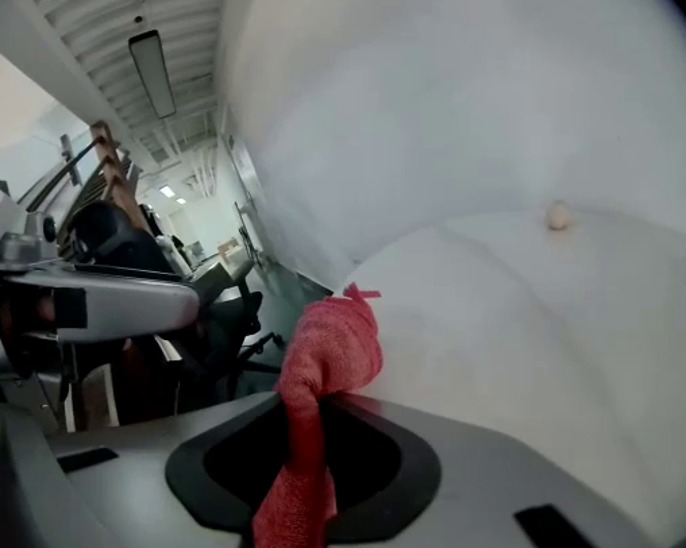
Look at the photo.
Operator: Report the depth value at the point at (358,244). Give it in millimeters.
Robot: 1056 mm
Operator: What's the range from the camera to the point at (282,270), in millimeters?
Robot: 2736 mm
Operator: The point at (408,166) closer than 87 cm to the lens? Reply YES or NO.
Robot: YES
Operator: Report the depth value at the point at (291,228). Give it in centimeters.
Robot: 179.8 cm
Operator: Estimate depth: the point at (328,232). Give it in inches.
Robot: 49.5 in
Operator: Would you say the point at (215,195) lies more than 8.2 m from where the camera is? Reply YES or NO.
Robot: NO
